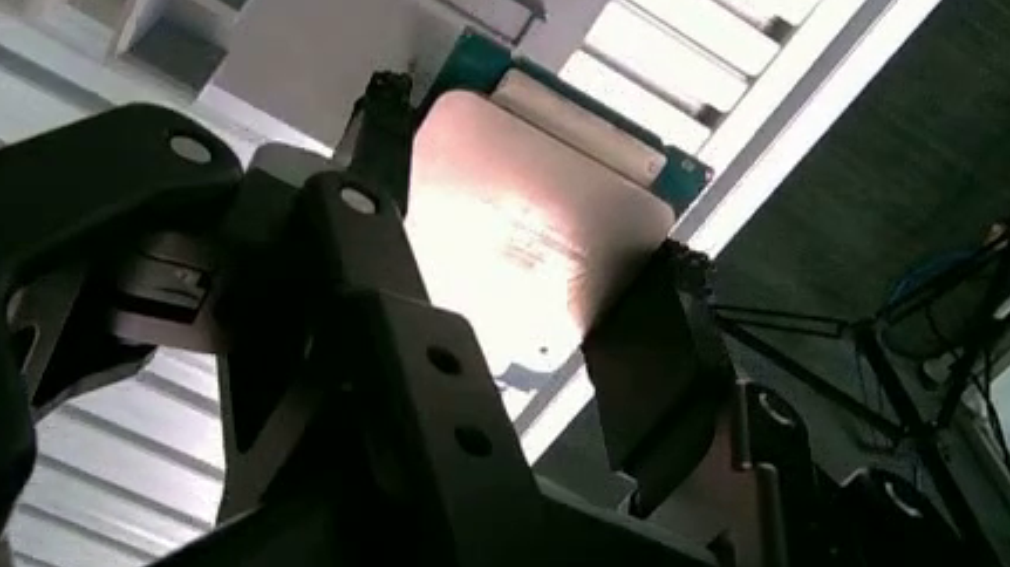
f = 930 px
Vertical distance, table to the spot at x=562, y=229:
8.2 inches
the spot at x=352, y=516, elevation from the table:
11.0 inches
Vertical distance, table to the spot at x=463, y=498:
11.1 inches
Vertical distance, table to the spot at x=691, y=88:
0.0 inches
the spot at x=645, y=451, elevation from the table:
9.2 inches
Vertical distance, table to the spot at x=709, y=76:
0.0 inches
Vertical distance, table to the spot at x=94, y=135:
9.5 inches
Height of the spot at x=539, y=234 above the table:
8.2 inches
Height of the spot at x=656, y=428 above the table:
9.2 inches
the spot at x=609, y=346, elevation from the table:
8.4 inches
